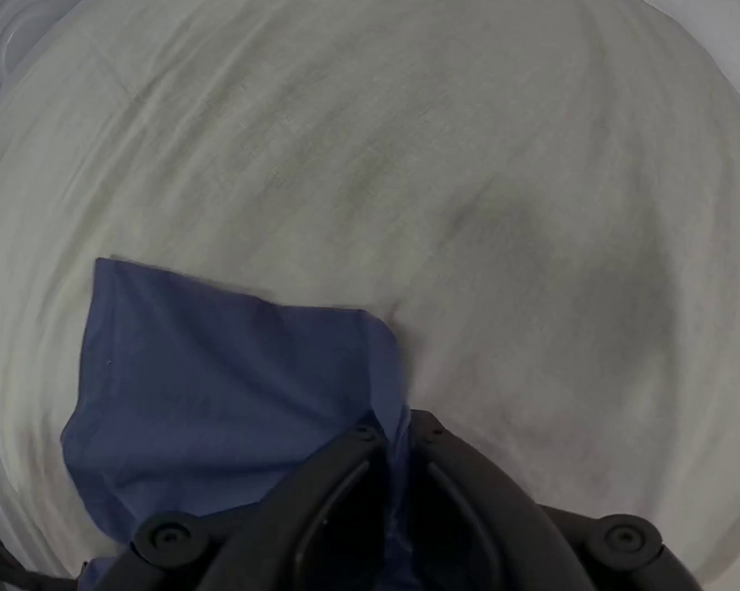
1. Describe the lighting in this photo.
Dim and rather flat
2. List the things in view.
Blue cloth, greyish fabric, black gripper
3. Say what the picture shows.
A black gripper holds the edge of a blue cloth lying on a wrinkled greyish fabric surface.
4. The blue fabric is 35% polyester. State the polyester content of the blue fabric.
35%
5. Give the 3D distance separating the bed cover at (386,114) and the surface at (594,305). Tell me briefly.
138 millimeters or so.
